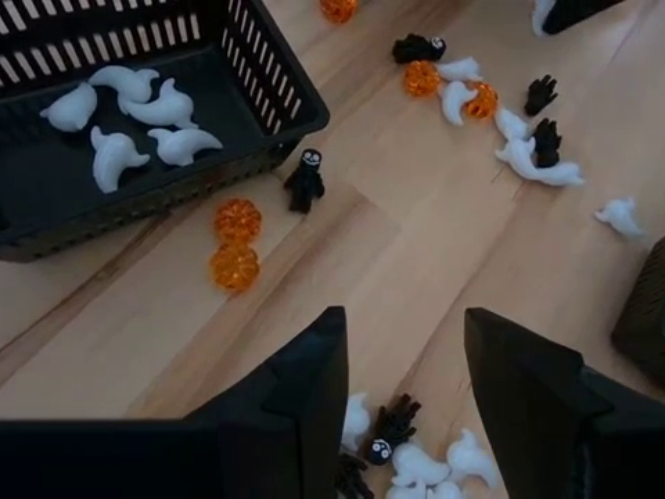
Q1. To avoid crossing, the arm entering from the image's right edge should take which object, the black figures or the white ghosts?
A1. the black figures

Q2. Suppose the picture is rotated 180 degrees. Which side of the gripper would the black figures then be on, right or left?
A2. right

